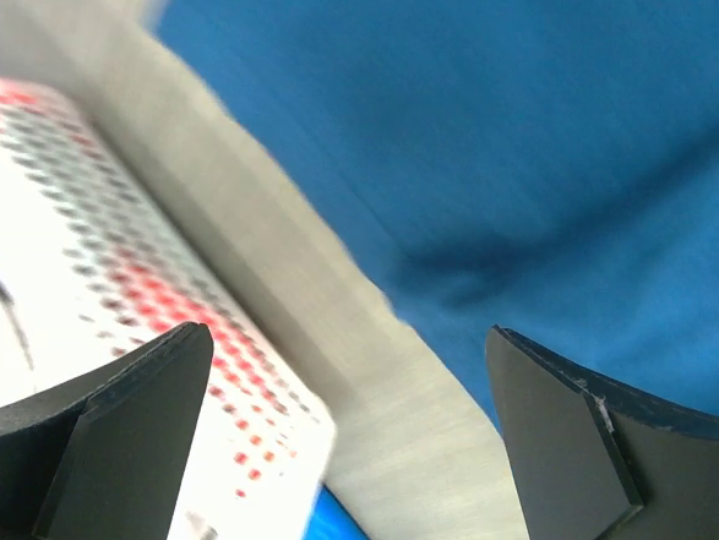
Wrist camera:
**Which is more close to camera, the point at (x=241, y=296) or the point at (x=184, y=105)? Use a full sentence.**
Checking the point at (x=241, y=296) against the point at (x=184, y=105), the one with less depth is the point at (x=184, y=105).

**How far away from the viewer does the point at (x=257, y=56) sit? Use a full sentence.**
From the viewpoint of this photo, the point at (x=257, y=56) is 8.4 inches away.

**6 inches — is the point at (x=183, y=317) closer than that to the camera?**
No.

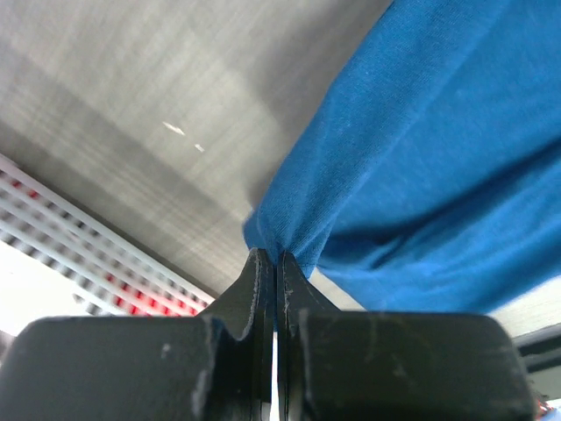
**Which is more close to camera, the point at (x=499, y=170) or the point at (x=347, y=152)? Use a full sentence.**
Checking the point at (x=499, y=170) against the point at (x=347, y=152), the one with less depth is the point at (x=347, y=152).

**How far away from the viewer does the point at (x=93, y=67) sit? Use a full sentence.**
From the viewpoint of this photo, the point at (x=93, y=67) is 7.0 inches away.

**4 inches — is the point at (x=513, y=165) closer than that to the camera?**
No.

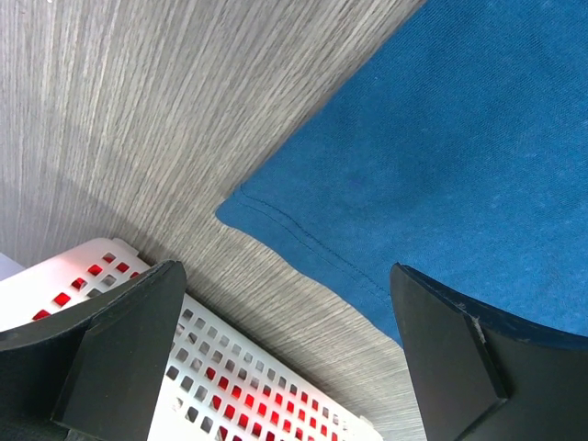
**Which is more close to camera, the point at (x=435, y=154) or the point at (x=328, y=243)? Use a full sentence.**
Checking the point at (x=435, y=154) against the point at (x=328, y=243), the one with less depth is the point at (x=435, y=154).

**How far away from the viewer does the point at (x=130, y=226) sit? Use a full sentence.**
From the viewpoint of this photo, the point at (x=130, y=226) is 9.5 inches away.

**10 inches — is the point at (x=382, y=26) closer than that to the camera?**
Yes.

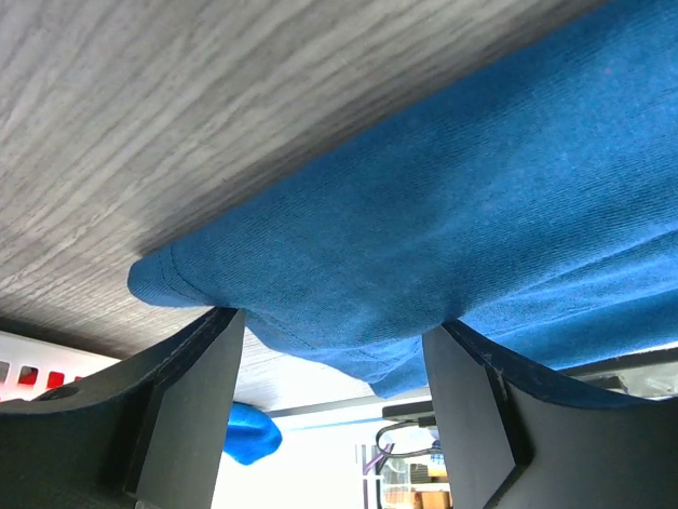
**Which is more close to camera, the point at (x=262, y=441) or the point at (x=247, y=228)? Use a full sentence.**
Checking the point at (x=262, y=441) against the point at (x=247, y=228), the one with less depth is the point at (x=247, y=228).

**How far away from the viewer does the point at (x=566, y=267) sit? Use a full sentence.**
From the viewpoint of this photo, the point at (x=566, y=267) is 4.4 inches away.

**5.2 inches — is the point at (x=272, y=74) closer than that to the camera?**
Yes.

